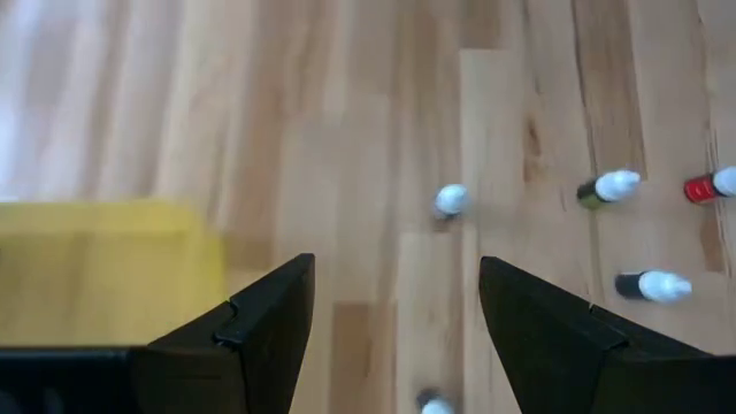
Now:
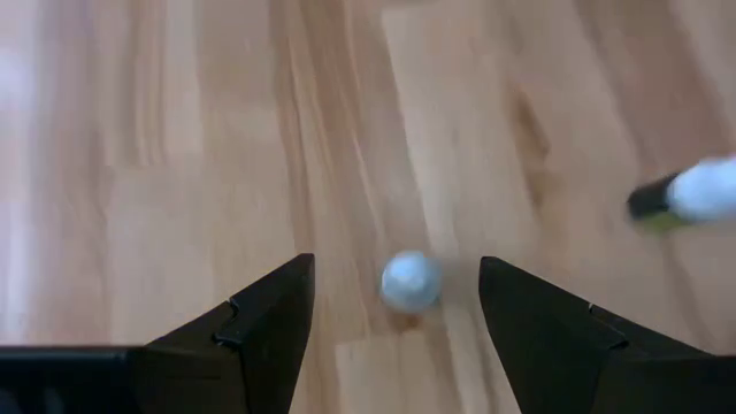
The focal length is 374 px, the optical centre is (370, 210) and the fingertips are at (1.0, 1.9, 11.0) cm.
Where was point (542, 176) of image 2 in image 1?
[534, 165]
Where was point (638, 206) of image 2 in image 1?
[581, 191]
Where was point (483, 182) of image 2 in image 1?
[499, 163]
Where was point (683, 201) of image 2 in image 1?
[599, 189]
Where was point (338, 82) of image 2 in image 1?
[428, 90]
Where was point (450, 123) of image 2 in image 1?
[488, 125]
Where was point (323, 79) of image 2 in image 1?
[419, 87]
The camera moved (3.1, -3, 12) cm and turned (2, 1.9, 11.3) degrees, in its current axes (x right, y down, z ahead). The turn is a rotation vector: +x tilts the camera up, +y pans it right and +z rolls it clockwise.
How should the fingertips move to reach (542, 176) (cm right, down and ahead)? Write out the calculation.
Match in image 1: (534, 165)
Lens distortion: small
Corrected for the turn = (534, 165) rotated by (-2, -1.9, -11.3) degrees = (508, 149)
Shift in x = 508 - 542 = -34 px
Pixels from centre = 508 - 370 = 138 px
Depth = (focal length · move right - pixels from centre · move ahead) / shift = (374 · 3.1 - 138 · 12) / (-34) = (1159.4 - 1656) / (-34) = -496.6 / (-34) = 14.6 cm
Right of the camera = (x - centre x) · depth / focal length = (542 - 370) · 14.6 / 374 = 6.7 cm
Down from the camera = (y - centre y) · depth / focal length = (176 - 210) · 14.6 / 374 = -1.3 cm
Offset = (right, down, depth) - fingertips = (6.7, -1.3, 14.6) - (1.0, 1.9, 11.0) = (5.7, -3.2, 3.6) cm
If I closed now, would that point be between the fingertips? no
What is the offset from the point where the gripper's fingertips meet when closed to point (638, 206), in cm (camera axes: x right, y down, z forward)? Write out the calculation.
Match in image 1: (581, 191)
Lens distortion: small
Corrected for the turn = (581, 191) rotated by (-2, -1.9, -11.3) degrees = (558, 165)
Shift in x = 558 - 638 = -80 px
Pixels from centre = 558 - 370 = 188 px
Depth = (focal length · move right - pixels from centre · move ahead) / shift = (374 · 3.1 - 188 · 12) / (-80) = (1159.4 - 2256) / (-80) = -1096.6 / (-80) = 13.7 cm
Right of the camera = (x - centre x) · depth / focal length = (638 - 370) · 13.7 / 374 = 9.8 cm
Down from the camera = (y - centre y) · depth / focal length = (206 - 210) · 13.7 / 374 = -0.1 cm
Offset = (right, down, depth) - fingertips = (9.8, -0.1, 13.7) - (1.0, 1.9, 11.0) = (8.8, -2.0, 2.7) cm
If I closed now, would that point be between the fingertips? no
